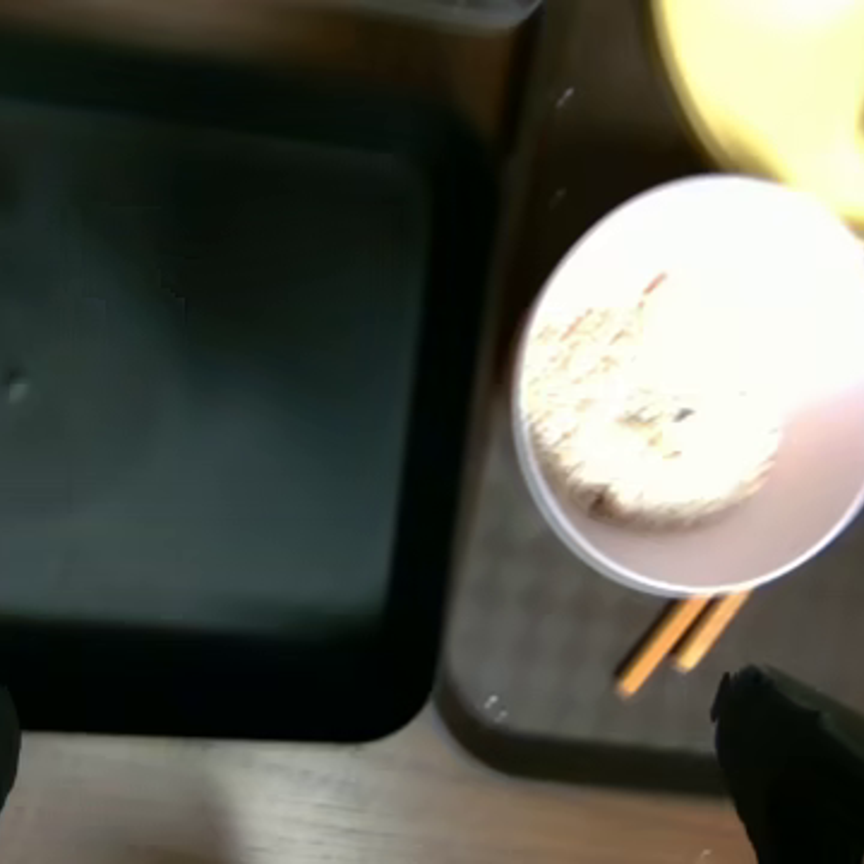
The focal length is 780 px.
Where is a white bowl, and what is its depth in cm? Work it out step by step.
Position in the image: (735, 231)
Opposite edges: (708, 176), (708, 594)
Size in the image = 594 - 176 = 418 px
Actual size: about 12.7 cm
Distance = focal length * actual size / size in the image = 780 * 12.7 / 418 = 23.7 cm
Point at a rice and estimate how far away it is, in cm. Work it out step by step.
Position in the image: (651, 416)
Opposite edges: (625, 309), (682, 524)
Size in the image = sqrt((682 - 625)^2 + (524 - 309)^2) = 222 px
Actual size: about 7.7 cm
Distance = focal length * actual size / size in the image = 780 * 7.7 / 222 = 27.1 cm
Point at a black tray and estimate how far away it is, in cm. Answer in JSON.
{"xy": [37, 303], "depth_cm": 23.5}
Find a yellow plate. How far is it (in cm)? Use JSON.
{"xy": [778, 63], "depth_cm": 25.9}
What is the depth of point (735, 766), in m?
0.092
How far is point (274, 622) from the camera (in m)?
0.257
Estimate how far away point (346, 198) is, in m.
0.246
